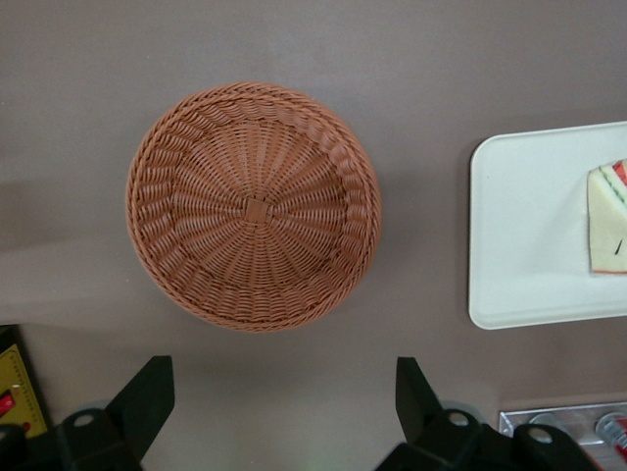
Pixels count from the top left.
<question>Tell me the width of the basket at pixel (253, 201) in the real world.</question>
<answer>28.7 centimeters</answer>
